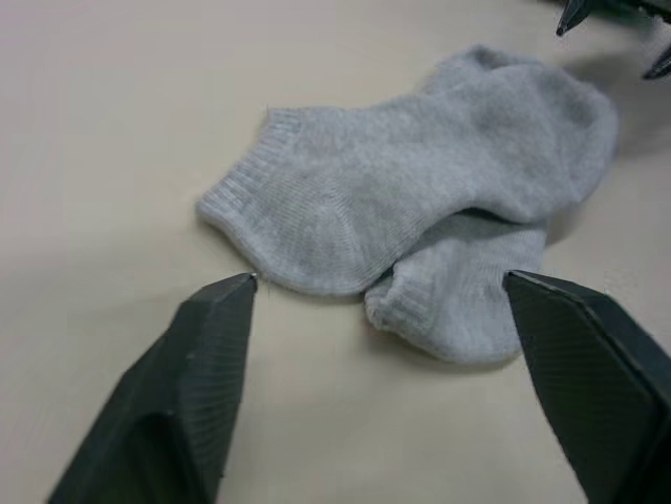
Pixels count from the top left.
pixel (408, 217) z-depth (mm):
148
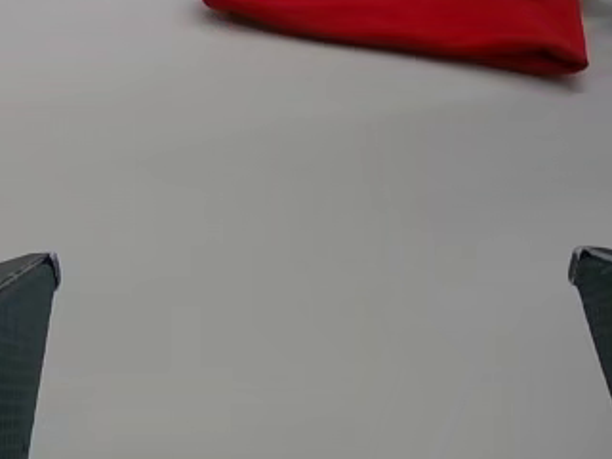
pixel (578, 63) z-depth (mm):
411
